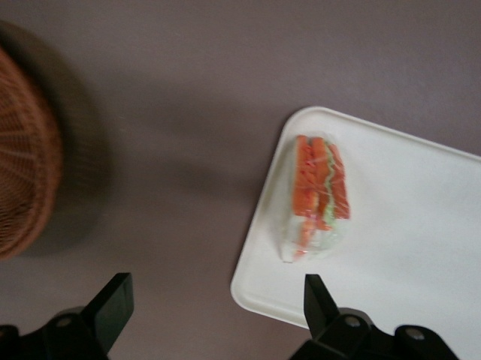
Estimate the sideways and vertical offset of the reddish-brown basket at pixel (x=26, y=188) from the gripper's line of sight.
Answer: left by 25.0 centimeters, then up by 1.5 centimeters
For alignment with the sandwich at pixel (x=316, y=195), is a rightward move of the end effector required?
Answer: yep
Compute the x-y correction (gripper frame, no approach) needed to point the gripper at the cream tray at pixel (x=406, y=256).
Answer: right by 20.7 centimeters, then down by 6.2 centimeters
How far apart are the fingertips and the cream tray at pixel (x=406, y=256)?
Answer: ~27.5 centimeters
